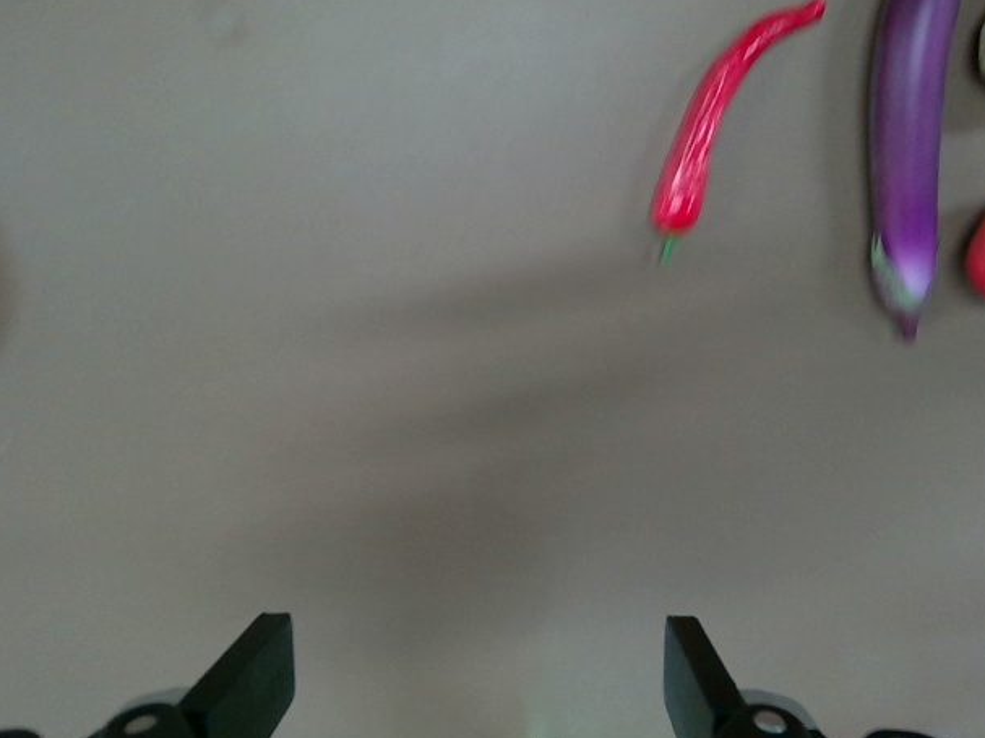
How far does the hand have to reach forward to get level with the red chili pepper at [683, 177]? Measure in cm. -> 24.2 centimetres
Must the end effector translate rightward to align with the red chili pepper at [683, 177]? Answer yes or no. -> Yes
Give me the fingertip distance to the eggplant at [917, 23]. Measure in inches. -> 15.8 inches
